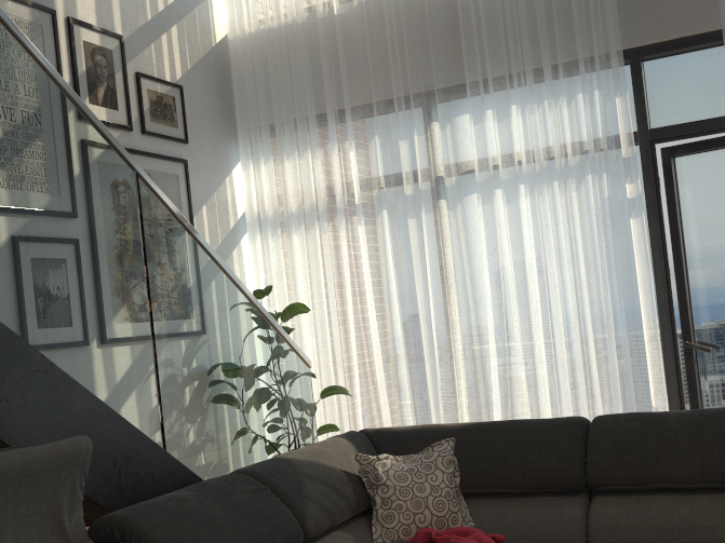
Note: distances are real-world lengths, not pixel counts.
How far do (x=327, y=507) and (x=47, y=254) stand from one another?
1216 mm

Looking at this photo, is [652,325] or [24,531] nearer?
[24,531]

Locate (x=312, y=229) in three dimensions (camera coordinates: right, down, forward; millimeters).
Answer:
(-290, -245, 5612)

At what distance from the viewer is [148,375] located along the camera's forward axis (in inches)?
119

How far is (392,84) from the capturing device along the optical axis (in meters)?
5.43

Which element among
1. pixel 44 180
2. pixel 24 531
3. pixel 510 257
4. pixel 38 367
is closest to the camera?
pixel 24 531

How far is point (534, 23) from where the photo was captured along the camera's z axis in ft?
17.1

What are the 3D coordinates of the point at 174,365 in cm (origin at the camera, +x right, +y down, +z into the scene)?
(-62, 31, 316)

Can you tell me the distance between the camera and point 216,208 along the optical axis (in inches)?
223

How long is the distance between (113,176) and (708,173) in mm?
3419

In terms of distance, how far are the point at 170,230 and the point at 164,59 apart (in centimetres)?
242

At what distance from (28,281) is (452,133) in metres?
3.22

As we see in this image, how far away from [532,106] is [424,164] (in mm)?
671

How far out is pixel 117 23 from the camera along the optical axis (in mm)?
5020

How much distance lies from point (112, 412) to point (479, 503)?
1.42m

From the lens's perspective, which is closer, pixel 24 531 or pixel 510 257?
pixel 24 531

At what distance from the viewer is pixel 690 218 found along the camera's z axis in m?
5.22

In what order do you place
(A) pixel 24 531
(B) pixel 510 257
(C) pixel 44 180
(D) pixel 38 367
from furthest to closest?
1. (B) pixel 510 257
2. (C) pixel 44 180
3. (D) pixel 38 367
4. (A) pixel 24 531

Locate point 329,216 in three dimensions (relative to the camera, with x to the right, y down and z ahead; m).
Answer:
(-0.20, -0.32, 5.67)

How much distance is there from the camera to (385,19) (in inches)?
215

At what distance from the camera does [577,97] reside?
512 centimetres

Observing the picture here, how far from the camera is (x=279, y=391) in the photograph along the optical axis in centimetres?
376

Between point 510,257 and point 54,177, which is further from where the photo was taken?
point 510,257
